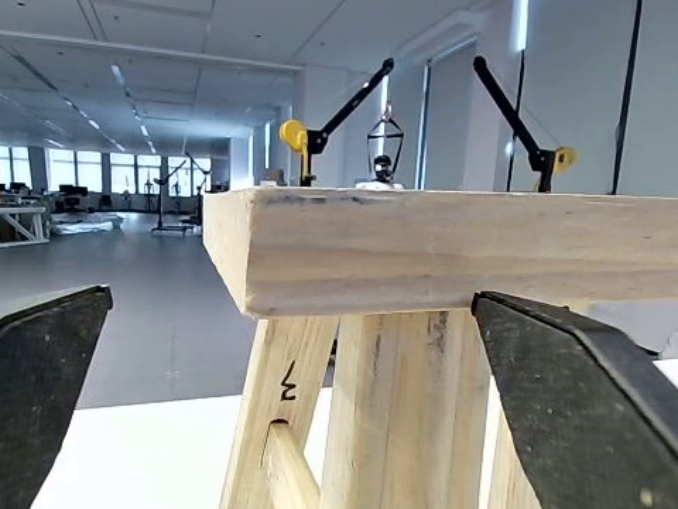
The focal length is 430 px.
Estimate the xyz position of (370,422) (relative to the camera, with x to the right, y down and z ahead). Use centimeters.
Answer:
(0.8, 4.3, 11.1)

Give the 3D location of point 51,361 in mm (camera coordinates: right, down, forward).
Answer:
(-51, 19, 73)

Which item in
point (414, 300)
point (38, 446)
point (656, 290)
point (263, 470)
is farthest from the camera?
point (263, 470)

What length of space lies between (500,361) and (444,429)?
0.037 metres

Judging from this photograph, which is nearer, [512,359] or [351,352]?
[512,359]

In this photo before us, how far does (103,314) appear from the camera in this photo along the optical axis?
9.0 centimetres

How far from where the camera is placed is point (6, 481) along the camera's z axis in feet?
0.197

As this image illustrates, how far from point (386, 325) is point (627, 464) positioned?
0.058 metres

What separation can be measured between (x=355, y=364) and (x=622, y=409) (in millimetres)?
62

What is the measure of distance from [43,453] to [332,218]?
2.70 inches

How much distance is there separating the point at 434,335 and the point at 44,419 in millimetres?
87

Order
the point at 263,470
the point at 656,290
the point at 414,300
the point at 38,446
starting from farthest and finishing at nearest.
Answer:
1. the point at 263,470
2. the point at 656,290
3. the point at 414,300
4. the point at 38,446

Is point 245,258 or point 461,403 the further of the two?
point 461,403

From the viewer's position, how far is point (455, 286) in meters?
0.104

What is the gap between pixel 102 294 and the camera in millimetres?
89

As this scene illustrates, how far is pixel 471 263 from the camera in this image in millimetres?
106

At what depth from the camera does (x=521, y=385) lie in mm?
82

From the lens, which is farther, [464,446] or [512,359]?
[464,446]

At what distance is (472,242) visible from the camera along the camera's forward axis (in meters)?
0.105

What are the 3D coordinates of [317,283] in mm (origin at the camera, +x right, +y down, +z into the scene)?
(-5, 6, 91)

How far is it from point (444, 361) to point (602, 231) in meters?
0.056

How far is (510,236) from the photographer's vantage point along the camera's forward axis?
110 millimetres

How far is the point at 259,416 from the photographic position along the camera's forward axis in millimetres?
178
